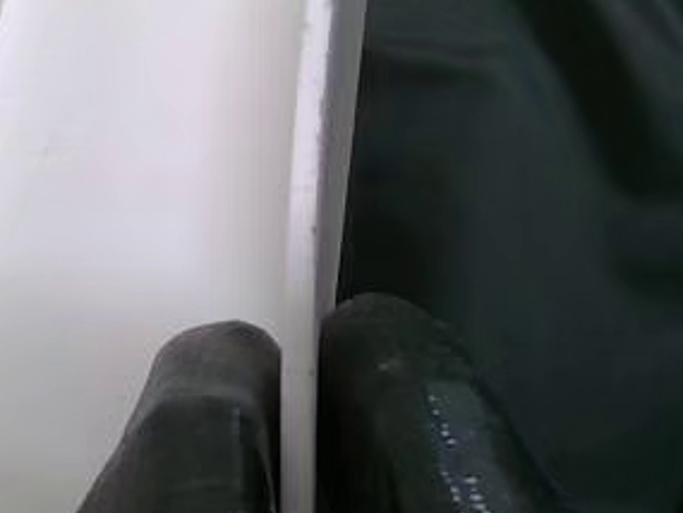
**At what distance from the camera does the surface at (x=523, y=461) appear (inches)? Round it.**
Roughly 3 inches from the viewpoint.

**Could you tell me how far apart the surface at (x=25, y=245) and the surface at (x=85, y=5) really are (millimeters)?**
I'd say 46 millimeters.

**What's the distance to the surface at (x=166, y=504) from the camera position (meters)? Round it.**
Maybe 0.06 meters.

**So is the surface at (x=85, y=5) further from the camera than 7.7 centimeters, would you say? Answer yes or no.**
Yes

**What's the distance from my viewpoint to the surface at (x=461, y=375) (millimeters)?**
The camera is 75 millimeters from the surface at (x=461, y=375).

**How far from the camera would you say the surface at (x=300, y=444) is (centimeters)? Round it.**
Looks like 8 centimeters.

